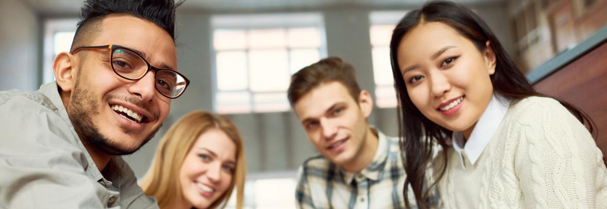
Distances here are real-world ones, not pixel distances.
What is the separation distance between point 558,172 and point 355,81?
1561 millimetres

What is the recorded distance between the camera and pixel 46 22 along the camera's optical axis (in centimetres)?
748

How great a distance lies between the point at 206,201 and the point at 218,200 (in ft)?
0.42

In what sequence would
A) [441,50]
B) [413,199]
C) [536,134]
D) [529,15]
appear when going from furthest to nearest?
[529,15] → [413,199] → [441,50] → [536,134]

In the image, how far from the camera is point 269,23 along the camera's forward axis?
7.90 m

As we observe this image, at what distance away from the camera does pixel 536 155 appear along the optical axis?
1.12 metres

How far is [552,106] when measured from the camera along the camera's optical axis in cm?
117

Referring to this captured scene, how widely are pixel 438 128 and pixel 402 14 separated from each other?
21.7 ft

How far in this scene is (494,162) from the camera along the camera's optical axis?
1303mm

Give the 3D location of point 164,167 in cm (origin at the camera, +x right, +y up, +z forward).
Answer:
(-66, -30, 241)

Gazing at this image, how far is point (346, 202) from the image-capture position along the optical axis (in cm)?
240

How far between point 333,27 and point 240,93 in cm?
173

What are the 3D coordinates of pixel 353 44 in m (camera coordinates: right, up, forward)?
(0.75, 0.90, 7.62)

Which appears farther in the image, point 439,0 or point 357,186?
point 357,186

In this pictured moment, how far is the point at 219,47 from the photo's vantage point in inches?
306

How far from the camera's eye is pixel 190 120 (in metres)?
2.50

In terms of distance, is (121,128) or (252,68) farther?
(252,68)

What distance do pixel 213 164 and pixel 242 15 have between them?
18.2 feet

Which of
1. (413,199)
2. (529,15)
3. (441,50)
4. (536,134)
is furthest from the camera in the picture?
(529,15)

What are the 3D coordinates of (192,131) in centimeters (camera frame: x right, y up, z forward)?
(-54, -13, 246)

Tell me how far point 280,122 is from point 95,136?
6224 millimetres

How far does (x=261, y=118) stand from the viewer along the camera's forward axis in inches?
292

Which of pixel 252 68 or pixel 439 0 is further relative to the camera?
pixel 252 68
